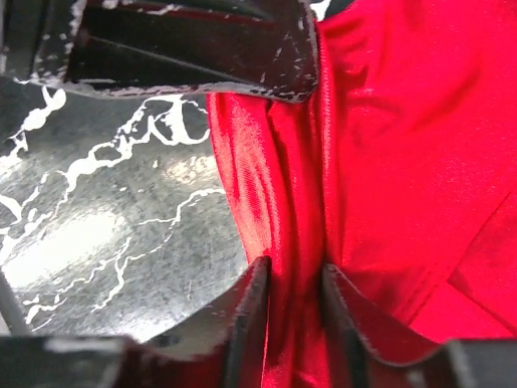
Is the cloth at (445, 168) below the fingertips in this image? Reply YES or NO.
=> NO
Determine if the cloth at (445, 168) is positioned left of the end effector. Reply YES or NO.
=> NO
